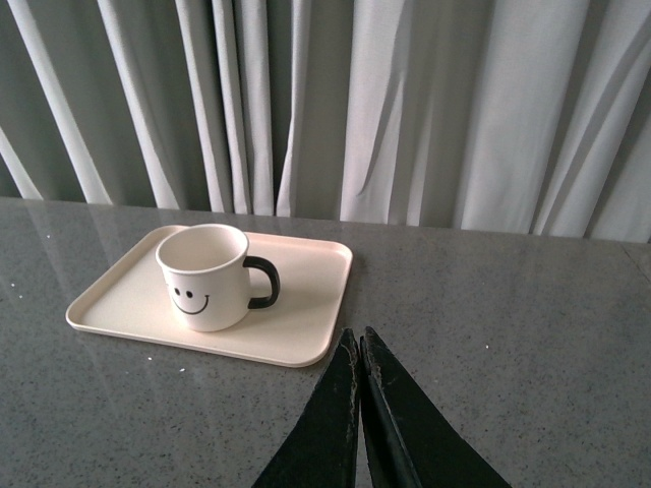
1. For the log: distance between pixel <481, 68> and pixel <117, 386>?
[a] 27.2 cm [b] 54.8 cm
b
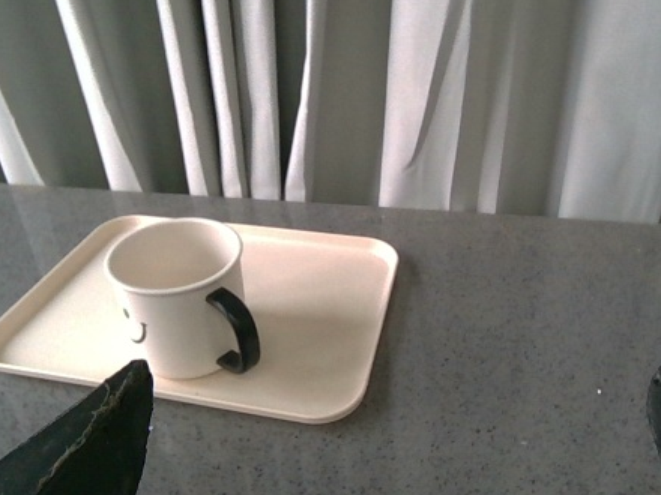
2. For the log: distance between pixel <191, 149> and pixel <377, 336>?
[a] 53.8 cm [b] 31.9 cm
b
